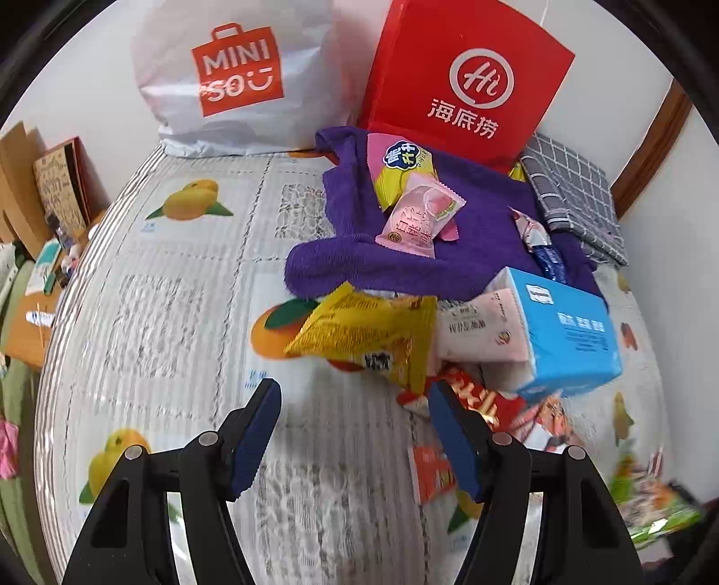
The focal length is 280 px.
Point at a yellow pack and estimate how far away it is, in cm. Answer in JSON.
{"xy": [385, 336], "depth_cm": 13.8}
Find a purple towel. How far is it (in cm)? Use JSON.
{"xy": [488, 244], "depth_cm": 26.6}
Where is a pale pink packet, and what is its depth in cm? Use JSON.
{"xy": [428, 204], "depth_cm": 20.6}
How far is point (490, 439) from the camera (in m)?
0.069
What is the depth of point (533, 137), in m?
0.339
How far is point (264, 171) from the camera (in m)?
0.253
